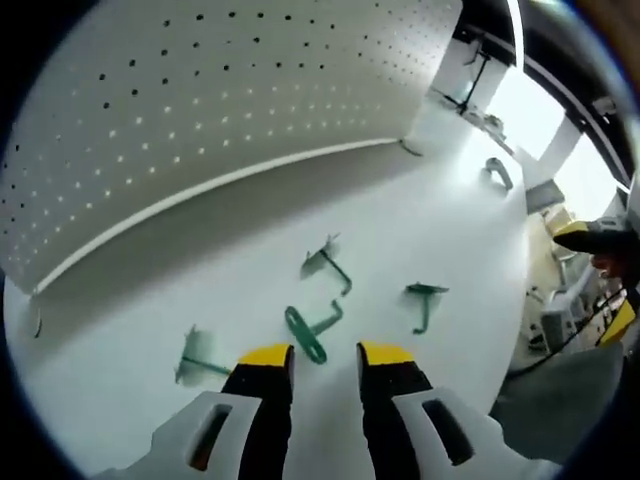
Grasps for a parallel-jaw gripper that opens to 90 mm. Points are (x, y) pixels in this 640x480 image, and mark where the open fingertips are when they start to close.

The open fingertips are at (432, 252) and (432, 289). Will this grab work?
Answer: No

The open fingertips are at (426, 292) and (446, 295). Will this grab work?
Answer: No

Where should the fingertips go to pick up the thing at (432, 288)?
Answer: [[424, 280], [426, 304]]

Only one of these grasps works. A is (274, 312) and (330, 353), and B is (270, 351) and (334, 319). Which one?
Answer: B

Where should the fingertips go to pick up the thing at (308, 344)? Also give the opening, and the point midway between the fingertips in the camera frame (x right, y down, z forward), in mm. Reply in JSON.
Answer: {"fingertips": [[284, 348], [321, 324]], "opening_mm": 32, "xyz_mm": [-13, 64, 138]}

